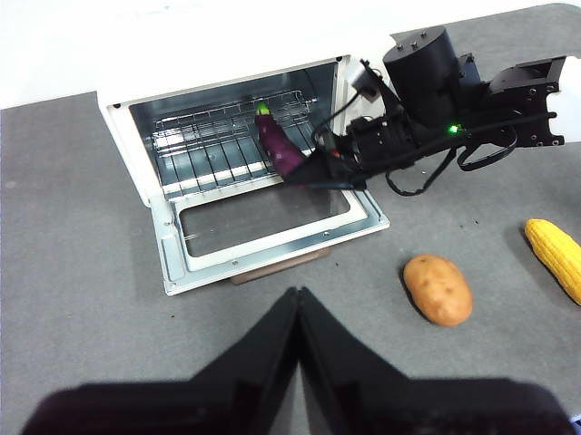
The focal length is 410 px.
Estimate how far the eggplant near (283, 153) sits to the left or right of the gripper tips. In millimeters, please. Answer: Left by 20 mm.
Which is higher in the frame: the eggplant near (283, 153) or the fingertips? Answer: The eggplant near (283, 153).
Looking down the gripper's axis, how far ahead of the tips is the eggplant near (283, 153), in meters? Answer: 0.439 m.
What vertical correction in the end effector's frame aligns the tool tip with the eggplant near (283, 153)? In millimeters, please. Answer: Down by 41 mm.
